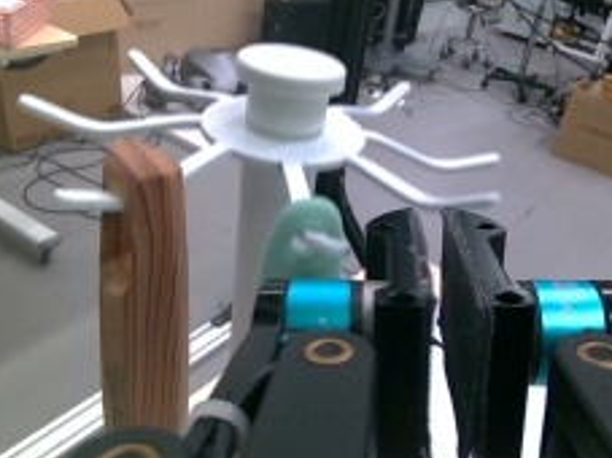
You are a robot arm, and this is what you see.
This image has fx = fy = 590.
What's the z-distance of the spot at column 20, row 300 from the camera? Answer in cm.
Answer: 162.0cm.
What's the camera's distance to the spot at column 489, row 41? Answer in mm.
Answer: The camera is 4502mm from the spot at column 489, row 41.
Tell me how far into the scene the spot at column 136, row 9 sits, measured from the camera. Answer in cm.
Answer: I'd estimate 279.4cm.
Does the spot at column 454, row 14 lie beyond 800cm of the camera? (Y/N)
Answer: N.
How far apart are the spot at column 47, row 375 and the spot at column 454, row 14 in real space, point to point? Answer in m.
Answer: Just about 4.104m.
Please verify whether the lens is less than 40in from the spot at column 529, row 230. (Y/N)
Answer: N.
